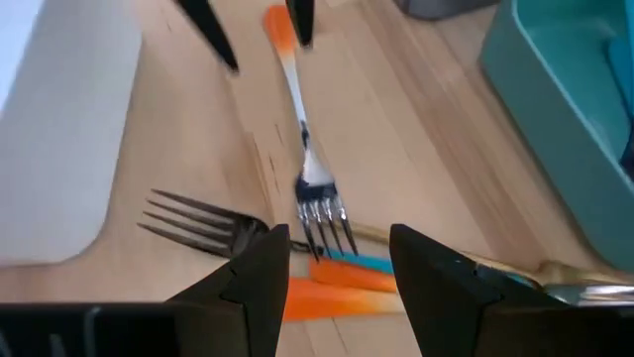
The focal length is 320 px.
the dark fork at pixel column 234, row 229 L/R of the jaws = Left.
sideways alignment to the silver fork at pixel column 320, row 206 = 0.8cm to the left.
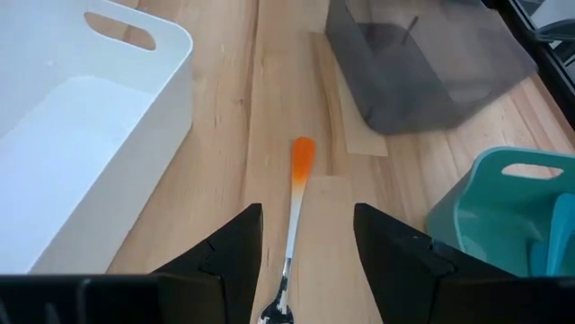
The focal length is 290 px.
the teal bin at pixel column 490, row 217 L/R of the jaws = Right.
